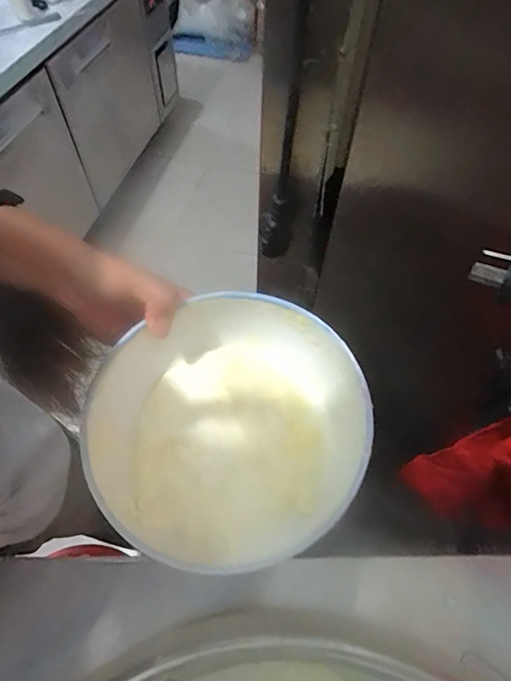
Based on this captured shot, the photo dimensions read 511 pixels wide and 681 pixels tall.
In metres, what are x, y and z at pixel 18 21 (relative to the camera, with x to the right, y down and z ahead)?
(-0.821, -1.108, 1.385)

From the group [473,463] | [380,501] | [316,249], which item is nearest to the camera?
[316,249]

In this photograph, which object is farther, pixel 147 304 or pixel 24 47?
pixel 24 47

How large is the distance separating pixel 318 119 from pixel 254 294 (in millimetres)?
125

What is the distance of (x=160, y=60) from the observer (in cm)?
218.1

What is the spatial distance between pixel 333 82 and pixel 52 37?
1.70 meters

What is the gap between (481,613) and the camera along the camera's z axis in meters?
0.26

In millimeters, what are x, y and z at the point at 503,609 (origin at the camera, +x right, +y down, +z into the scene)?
(160, 174, 258)

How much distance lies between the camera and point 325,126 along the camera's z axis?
26.4 centimetres

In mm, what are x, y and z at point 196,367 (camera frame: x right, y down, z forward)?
(-49, 22, 328)

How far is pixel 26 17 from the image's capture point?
1.38 metres

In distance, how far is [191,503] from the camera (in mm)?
267

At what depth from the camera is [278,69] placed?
0.760 feet

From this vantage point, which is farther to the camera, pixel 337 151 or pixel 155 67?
pixel 155 67

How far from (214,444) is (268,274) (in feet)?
0.58

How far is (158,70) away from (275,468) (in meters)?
2.53

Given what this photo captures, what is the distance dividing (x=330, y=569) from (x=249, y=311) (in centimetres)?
19.4

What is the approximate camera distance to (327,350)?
0.967 feet

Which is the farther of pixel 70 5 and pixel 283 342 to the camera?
pixel 70 5

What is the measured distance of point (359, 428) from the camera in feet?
0.84

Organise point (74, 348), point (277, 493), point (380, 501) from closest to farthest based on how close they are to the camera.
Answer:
point (74, 348) < point (277, 493) < point (380, 501)

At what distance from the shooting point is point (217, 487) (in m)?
0.27

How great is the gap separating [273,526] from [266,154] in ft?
0.83
